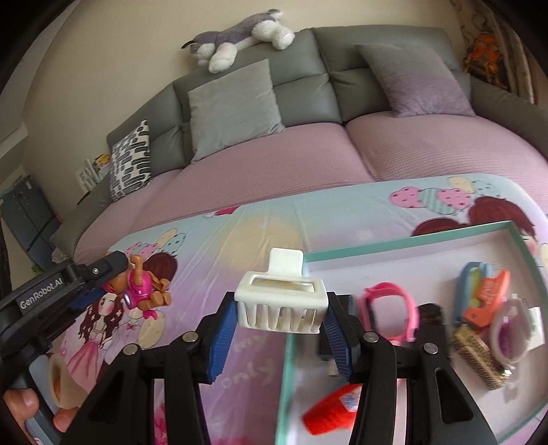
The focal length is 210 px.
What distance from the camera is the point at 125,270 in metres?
0.147

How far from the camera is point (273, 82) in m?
0.738

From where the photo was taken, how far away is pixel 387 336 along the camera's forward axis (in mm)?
160

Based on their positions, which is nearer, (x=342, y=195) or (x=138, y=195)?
(x=342, y=195)

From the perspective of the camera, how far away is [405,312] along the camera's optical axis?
0.167 m

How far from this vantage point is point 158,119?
0.906 m

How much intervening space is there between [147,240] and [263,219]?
0.308 meters

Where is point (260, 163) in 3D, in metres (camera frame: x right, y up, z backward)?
(-0.045, 0.209, -0.535)

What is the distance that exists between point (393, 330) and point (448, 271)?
0.094 m

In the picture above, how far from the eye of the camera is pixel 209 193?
1.721 ft

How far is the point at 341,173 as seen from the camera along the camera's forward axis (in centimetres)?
41.9

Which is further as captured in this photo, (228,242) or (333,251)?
(228,242)

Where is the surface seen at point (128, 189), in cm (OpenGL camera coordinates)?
(-81.3, 28.8, -91.4)

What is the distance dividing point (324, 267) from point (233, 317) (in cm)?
14.8

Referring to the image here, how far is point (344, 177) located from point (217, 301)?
1.101 ft

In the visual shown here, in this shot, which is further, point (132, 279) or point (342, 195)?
point (342, 195)

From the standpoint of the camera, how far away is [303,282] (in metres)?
0.126
